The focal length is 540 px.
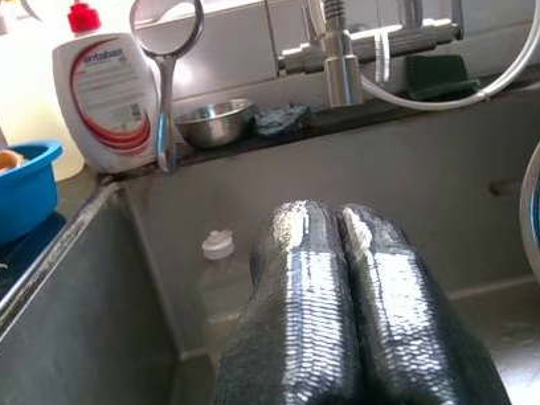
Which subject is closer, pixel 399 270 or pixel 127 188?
pixel 399 270

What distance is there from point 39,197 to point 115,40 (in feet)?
0.595

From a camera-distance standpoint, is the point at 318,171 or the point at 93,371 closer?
the point at 93,371

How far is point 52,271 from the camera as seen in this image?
361 millimetres

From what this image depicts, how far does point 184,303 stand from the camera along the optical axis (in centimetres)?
57.6

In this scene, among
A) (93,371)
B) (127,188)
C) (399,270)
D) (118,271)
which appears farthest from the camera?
(127,188)

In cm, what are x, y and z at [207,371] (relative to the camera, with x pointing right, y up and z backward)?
(-6.7, -18.2, -57.4)

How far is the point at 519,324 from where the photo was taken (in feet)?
1.770

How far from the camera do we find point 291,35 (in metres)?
0.535

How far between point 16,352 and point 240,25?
385 mm

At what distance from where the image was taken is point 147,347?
1.669 ft

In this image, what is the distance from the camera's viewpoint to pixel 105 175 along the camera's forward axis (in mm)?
543

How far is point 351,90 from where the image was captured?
342 millimetres

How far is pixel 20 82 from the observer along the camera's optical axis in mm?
528

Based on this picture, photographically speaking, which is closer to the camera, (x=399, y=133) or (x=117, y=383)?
(x=117, y=383)

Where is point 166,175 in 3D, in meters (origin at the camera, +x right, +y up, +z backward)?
(-0.105, 0.028, -0.542)

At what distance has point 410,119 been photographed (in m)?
0.525

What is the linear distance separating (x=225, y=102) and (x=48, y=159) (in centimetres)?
21.0

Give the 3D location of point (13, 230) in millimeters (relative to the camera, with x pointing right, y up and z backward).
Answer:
(-190, -21, -399)

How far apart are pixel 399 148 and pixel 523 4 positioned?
0.206 meters

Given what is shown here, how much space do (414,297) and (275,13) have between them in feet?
1.686

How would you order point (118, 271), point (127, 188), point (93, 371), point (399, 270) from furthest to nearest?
point (127, 188) → point (118, 271) → point (93, 371) → point (399, 270)

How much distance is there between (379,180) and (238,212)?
6.02 inches
